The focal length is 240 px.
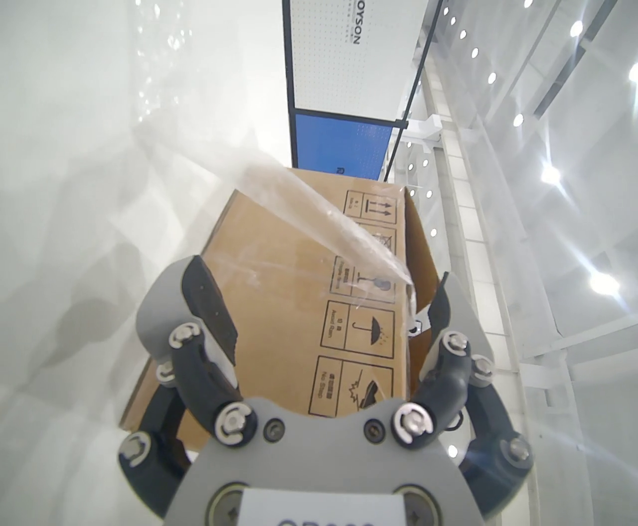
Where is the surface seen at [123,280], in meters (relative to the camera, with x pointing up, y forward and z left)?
(-0.009, 0.119, 0.105)

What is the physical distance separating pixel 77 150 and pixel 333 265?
151mm

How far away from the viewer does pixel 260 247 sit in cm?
19.1

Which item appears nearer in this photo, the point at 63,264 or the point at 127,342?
the point at 63,264

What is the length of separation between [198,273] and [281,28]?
0.316 meters

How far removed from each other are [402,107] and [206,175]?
7.852 ft

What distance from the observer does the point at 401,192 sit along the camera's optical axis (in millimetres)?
232

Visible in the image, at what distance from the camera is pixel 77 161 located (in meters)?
0.088

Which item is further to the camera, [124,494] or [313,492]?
[124,494]

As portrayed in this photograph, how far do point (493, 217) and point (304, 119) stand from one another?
18.439ft

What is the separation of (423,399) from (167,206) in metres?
0.164

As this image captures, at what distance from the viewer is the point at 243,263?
0.182 m

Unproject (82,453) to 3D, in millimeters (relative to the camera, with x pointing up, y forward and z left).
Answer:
(-94, 104, 120)

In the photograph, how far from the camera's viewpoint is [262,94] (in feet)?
0.817

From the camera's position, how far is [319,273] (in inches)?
7.13

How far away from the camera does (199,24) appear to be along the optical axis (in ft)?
0.446

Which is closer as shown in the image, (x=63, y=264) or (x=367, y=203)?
(x=63, y=264)

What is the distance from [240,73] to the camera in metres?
0.196

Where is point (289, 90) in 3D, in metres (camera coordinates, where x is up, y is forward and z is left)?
(1.502, 2.021, 0.318)

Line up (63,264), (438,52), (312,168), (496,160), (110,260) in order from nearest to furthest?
(63,264) < (110,260) < (312,168) < (496,160) < (438,52)

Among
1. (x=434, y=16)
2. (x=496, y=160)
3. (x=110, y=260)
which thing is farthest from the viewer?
(x=496, y=160)

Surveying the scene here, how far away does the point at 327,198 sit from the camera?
22.1cm

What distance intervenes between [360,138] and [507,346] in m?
5.750
